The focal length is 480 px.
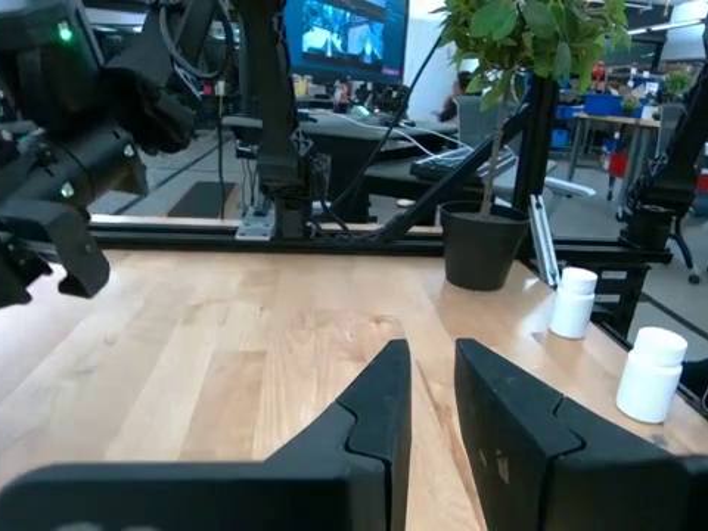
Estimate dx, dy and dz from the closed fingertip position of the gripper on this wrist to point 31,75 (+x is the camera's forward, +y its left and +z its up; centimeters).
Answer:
(18.9, 20.9, 13.4)

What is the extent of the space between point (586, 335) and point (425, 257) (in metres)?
0.290

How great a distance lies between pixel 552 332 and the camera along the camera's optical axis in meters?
0.531

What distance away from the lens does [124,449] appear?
337mm

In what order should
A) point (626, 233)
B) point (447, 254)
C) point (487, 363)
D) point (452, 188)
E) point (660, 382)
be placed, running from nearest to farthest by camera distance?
point (487, 363) < point (660, 382) < point (447, 254) < point (452, 188) < point (626, 233)

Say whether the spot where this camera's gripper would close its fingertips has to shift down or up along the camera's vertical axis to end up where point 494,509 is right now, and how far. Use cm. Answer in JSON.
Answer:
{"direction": "down", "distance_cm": 2.1}

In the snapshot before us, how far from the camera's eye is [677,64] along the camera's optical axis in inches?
141.78

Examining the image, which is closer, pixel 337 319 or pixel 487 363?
pixel 487 363

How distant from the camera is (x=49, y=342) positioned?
464 millimetres

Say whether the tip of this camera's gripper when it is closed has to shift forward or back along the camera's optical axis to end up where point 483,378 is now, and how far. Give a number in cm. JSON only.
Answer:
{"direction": "back", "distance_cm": 2.7}

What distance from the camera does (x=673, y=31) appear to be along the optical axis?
358.0cm

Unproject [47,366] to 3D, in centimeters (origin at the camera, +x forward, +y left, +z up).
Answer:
(42.9, 26.6, -8.8)

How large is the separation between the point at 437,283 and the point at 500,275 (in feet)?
0.284

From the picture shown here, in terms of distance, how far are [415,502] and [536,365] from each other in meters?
0.223

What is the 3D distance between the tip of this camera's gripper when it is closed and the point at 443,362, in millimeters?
368

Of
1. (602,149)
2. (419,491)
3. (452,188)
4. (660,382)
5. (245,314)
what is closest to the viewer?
(419,491)

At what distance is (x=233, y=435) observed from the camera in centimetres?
35.2

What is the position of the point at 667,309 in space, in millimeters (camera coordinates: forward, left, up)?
(2441, -1683, -233)

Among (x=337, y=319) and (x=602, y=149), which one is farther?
(x=602, y=149)

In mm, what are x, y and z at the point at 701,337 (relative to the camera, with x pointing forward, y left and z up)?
(2193, -1688, -347)

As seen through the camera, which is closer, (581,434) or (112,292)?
(581,434)

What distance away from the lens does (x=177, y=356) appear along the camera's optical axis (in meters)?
0.453

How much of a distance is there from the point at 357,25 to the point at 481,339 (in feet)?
3.765

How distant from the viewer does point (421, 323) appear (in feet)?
1.761

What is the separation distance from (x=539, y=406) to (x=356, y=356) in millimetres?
401

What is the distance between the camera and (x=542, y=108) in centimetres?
67.6

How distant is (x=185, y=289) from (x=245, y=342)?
157mm
